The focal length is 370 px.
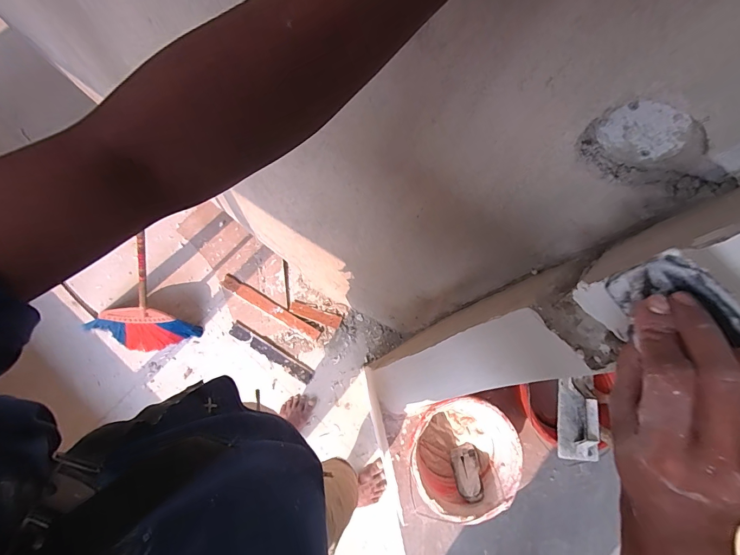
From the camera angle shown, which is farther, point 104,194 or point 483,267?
point 483,267

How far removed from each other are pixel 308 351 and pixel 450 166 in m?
1.077

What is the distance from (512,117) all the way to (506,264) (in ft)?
0.892

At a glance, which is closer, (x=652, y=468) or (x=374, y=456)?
(x=652, y=468)

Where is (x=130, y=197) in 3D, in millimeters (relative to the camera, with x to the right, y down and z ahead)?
(-138, -46, 215)

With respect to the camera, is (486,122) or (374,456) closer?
(486,122)

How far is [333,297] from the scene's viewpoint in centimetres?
141.2

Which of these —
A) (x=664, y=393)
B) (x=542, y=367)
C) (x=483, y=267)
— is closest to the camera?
(x=664, y=393)

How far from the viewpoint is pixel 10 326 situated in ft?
0.671

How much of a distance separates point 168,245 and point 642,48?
152.9 centimetres

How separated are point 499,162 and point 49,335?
1.553 metres

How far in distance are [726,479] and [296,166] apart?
1.920 ft

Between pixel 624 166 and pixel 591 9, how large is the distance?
149 millimetres

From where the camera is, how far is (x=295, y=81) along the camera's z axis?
196 mm

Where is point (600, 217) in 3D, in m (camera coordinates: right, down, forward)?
(0.228, -0.059, 0.369)

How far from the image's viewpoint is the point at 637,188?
1.043 feet

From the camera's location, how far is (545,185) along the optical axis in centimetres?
36.8

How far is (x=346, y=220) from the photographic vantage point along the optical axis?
28.17 inches

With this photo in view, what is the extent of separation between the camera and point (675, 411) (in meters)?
0.190

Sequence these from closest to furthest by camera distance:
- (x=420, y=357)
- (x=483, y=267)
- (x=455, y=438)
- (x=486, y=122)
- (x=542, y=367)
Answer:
(x=486, y=122)
(x=542, y=367)
(x=483, y=267)
(x=420, y=357)
(x=455, y=438)

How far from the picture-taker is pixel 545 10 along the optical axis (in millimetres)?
238

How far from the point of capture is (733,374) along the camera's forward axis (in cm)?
18.2

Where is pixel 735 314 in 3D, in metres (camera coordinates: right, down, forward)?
(0.202, 0.020, 0.206)
